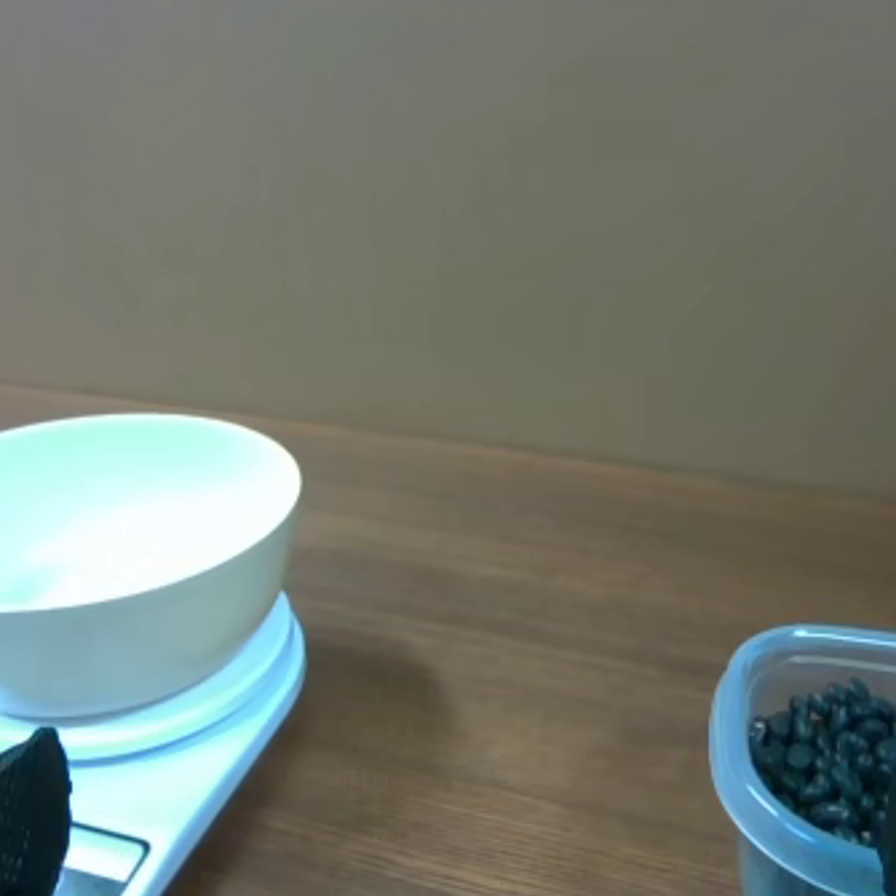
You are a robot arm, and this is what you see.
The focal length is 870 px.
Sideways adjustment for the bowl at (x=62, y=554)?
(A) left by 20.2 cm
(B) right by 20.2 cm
(A)
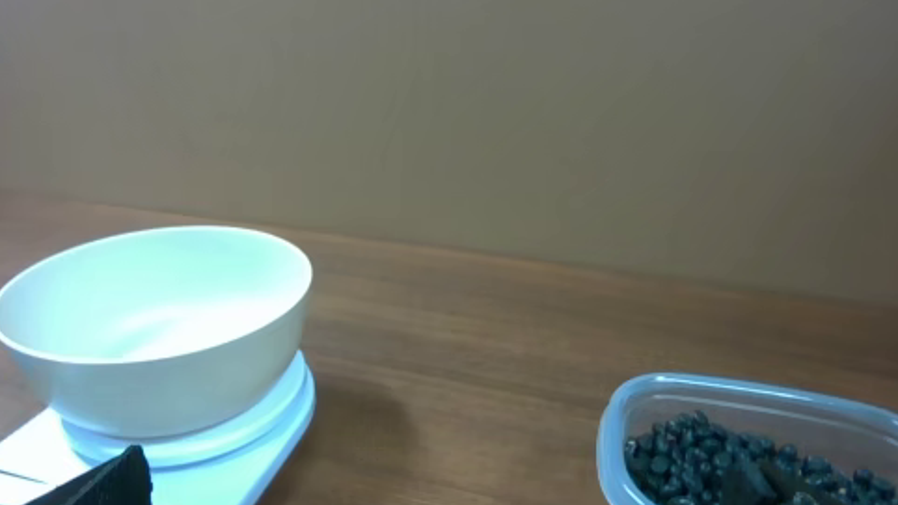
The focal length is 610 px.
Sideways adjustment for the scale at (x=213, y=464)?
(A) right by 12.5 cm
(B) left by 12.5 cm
(B)
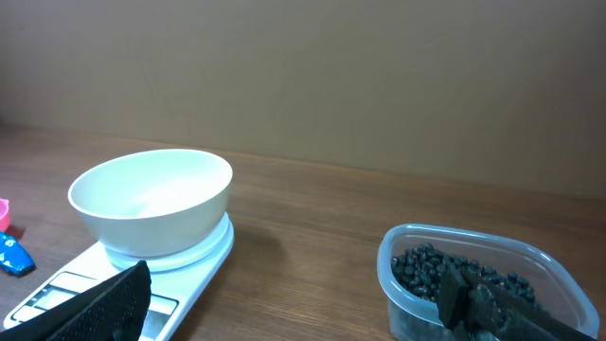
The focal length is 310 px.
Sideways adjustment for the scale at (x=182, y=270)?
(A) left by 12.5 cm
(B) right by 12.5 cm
(A)
